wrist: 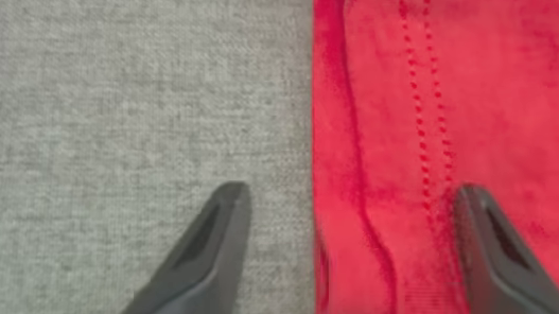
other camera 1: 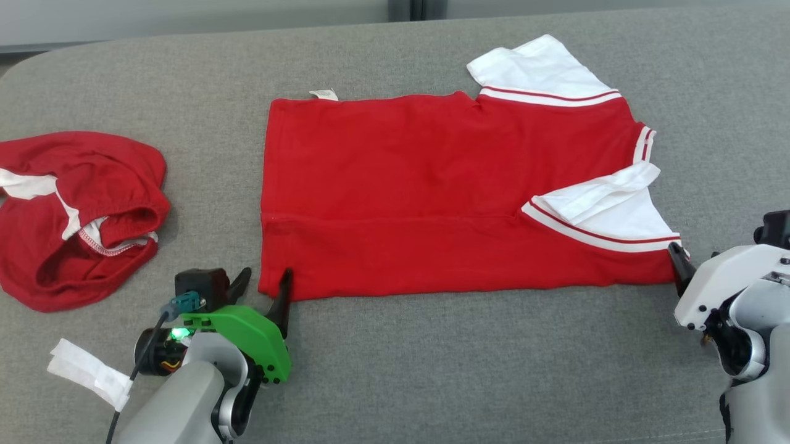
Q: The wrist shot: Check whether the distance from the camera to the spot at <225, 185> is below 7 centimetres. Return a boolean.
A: false
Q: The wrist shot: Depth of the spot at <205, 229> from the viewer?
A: 9.0 centimetres
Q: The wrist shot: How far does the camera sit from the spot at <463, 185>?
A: 9.6 centimetres
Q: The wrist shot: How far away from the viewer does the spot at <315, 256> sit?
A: 9.7 centimetres
